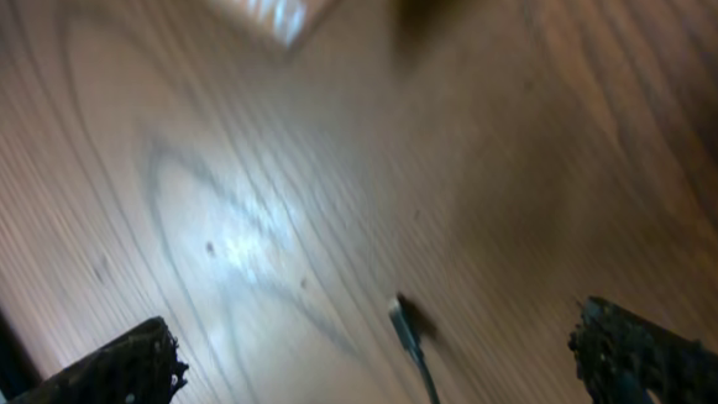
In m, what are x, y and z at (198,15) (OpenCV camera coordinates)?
(-0.098, -0.114, 0.241)

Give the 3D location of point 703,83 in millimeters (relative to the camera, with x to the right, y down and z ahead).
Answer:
(172, -59, 195)

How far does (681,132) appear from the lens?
0.198 m

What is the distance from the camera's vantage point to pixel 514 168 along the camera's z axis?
0.701ft

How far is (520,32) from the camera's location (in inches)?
8.23

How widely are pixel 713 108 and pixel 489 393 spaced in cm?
18.7

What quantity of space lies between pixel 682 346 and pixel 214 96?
24.2cm

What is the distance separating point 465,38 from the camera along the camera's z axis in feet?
0.703

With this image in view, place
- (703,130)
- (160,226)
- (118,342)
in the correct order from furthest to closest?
(160,226)
(703,130)
(118,342)

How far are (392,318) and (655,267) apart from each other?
140mm

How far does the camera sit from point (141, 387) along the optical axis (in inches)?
3.29

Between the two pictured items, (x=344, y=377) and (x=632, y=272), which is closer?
(x=632, y=272)

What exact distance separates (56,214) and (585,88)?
1.093 feet

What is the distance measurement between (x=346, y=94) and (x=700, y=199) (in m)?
0.191

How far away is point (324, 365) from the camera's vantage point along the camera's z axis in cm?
24.0

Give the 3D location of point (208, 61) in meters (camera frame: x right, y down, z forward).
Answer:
(-0.092, -0.086, 0.242)

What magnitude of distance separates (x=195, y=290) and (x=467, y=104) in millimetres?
198

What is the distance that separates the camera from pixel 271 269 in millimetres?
242

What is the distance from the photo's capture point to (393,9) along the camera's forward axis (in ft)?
0.722

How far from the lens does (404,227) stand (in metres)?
0.226

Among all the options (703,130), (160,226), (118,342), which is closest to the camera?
(118,342)

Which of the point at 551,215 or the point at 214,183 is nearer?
the point at 551,215
